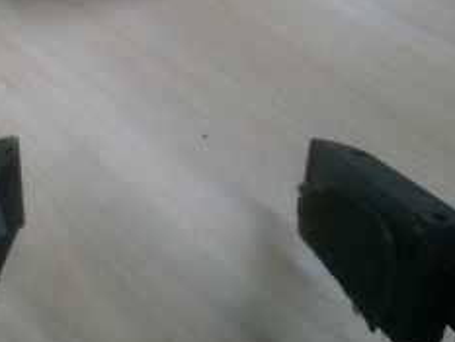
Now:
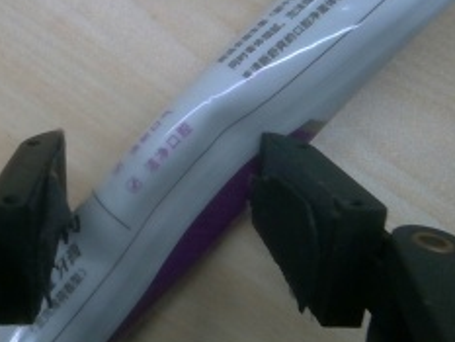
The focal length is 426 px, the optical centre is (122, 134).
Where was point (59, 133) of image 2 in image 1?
on the gripper
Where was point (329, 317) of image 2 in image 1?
on the gripper
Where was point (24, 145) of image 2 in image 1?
on the gripper
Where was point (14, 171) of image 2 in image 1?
on the gripper
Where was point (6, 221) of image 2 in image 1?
on the gripper
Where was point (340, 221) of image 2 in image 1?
on the gripper
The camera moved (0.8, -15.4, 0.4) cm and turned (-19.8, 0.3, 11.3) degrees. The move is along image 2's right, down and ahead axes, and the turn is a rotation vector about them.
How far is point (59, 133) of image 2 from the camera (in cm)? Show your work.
Same point in image 1: it moves with the camera, so can't triangulate
Estimated depth ≈ 9.8 cm
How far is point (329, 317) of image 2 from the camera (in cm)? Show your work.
Same point in image 1: it moves with the camera, so can't triangulate
Estimated depth ≈ 7.1 cm
